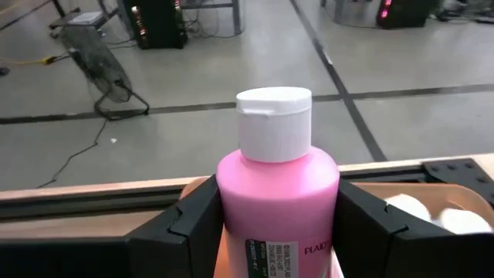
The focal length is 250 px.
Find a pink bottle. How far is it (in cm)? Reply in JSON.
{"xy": [276, 207], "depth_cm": 8.0}
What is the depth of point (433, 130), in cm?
159.2
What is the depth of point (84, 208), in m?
0.28
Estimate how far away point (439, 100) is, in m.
1.82
